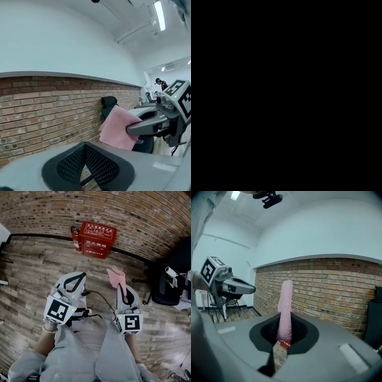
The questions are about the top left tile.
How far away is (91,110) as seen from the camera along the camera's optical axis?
101.8 cm

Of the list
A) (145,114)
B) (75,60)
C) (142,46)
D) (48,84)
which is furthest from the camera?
(142,46)

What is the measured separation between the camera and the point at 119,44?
2279 mm

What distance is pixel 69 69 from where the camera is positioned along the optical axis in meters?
0.747

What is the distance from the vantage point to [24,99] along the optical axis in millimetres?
500

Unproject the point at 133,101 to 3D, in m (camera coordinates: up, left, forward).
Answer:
(-0.175, -1.189, 2.305)

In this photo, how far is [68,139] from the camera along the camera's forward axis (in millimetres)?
692

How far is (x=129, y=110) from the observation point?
1914 millimetres

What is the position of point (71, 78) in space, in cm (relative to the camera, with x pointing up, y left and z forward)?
(21.0, 28.6, 91.6)

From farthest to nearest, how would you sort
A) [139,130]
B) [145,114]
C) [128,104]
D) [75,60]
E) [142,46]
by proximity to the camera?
[142,46]
[128,104]
[75,60]
[145,114]
[139,130]

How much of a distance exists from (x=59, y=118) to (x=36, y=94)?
326 millimetres

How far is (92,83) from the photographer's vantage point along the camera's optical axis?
116.1cm

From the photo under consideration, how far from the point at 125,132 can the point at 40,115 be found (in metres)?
0.695

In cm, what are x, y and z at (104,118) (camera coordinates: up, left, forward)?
(-28.8, -11.9, 96.2)

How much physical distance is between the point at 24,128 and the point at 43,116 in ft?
0.688

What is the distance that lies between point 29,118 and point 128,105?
2.015 meters

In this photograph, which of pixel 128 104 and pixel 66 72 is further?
pixel 128 104

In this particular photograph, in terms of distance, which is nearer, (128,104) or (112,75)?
(112,75)

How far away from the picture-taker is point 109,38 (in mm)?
1864

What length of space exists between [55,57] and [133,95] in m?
2.428

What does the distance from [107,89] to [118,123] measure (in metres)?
1.234

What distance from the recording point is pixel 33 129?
1.602ft

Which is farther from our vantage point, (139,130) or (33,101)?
(33,101)
